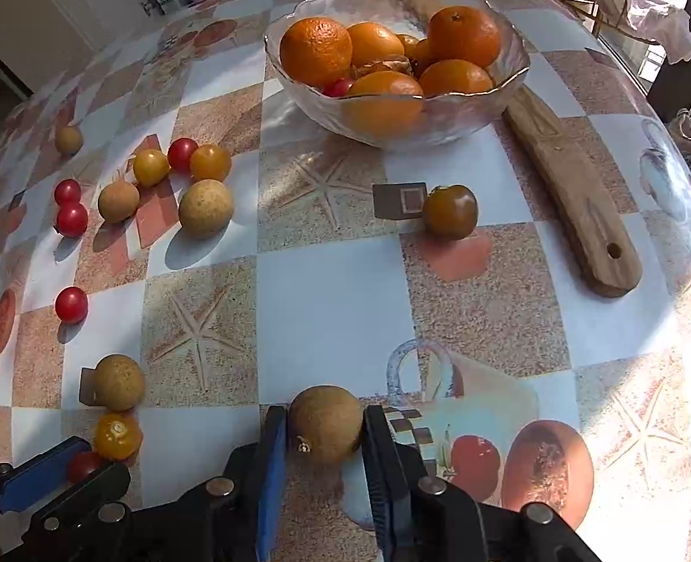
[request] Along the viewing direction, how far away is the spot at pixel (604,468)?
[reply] 10.1 cm
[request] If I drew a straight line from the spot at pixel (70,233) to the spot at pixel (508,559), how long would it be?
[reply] 25.8 cm
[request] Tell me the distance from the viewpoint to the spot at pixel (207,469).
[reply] 12.4 cm
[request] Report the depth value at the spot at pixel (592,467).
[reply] 10.2 cm
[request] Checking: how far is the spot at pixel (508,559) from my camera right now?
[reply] 5.7 cm
